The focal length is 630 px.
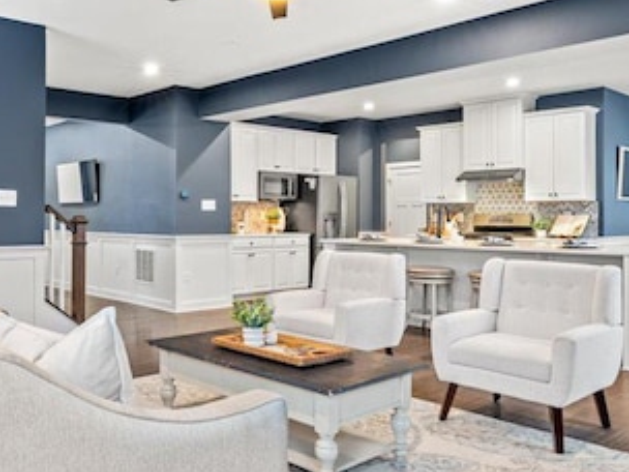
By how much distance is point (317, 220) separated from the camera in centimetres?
937

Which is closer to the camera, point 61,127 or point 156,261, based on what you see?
point 156,261

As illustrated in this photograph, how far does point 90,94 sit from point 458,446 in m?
6.25

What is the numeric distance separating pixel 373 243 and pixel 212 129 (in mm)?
2778

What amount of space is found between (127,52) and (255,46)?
1.23 metres

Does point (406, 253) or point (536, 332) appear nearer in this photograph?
point (536, 332)

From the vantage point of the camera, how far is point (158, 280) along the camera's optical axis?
7.75m

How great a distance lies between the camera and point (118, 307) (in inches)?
300

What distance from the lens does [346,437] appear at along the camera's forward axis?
10.3 ft

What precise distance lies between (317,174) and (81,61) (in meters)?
4.51

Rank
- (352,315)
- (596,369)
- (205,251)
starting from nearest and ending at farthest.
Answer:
(596,369) < (352,315) < (205,251)

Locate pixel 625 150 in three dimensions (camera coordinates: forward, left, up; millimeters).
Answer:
(8511, -3617, 1045)

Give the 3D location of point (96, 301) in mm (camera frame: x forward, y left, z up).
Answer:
(7915, 2895, -867)

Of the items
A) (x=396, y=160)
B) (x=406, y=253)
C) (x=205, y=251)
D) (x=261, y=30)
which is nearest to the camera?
(x=261, y=30)

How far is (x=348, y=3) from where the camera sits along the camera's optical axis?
15.8ft

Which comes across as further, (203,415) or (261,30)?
(261,30)

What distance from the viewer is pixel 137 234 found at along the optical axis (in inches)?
315

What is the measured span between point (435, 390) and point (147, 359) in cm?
217

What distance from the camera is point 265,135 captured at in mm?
8974

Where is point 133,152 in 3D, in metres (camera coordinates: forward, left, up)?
(8.07, 2.43, 1.12)

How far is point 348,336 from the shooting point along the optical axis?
4.42 metres

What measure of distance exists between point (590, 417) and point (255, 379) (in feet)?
7.16

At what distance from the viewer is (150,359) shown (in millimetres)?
4937
